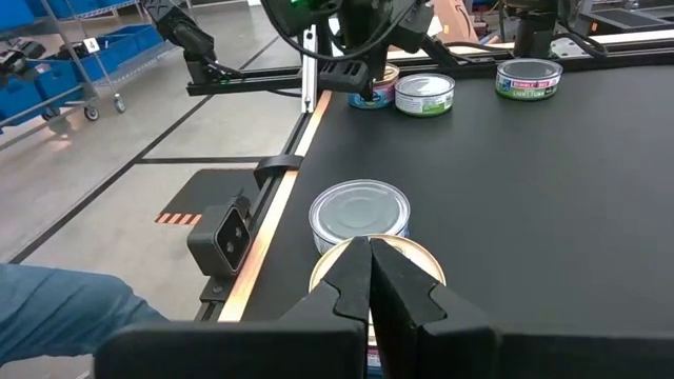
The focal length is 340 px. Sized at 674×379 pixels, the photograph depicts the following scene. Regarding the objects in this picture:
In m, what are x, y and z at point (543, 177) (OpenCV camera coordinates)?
(0.208, -0.013, 0.350)

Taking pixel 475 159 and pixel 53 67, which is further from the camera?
pixel 53 67

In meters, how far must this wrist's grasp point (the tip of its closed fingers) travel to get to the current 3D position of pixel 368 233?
0.16

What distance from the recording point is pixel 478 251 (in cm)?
28.5

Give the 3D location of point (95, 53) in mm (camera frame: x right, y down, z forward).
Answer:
(-2418, -1346, 3328)

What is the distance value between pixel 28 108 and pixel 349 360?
3.89 meters

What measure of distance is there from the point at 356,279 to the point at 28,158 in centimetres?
356.9

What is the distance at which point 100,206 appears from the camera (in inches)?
77.80

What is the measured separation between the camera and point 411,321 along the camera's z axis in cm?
6.1

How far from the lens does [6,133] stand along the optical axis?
306.5 cm

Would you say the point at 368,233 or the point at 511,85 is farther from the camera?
the point at 511,85

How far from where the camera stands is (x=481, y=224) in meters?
0.31

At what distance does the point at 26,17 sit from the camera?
2.85 m

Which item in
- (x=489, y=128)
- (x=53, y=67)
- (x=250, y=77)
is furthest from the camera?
(x=53, y=67)

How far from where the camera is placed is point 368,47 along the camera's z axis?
1.283ft

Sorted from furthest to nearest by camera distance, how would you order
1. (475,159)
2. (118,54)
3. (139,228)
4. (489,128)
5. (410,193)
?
1. (118,54)
2. (139,228)
3. (489,128)
4. (475,159)
5. (410,193)

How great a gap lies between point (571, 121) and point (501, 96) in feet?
0.36

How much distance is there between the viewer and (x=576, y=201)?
0.32m

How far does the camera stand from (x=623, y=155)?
36.1 centimetres

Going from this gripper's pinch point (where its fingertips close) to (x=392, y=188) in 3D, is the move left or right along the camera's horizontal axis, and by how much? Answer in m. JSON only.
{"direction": "right", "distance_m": 0.035}

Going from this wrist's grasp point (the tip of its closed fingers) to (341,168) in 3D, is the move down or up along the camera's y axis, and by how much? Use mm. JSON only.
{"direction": "up", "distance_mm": 44}

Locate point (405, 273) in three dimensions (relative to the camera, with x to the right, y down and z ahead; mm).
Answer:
(15, 19, 79)

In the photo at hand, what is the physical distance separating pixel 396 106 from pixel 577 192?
0.878ft

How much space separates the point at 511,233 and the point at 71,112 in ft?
13.93

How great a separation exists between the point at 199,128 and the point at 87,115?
1332mm

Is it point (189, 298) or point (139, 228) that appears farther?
point (139, 228)

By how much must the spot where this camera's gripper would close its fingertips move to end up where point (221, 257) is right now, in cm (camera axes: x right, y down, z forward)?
(-10.6, 3.5, 16.3)
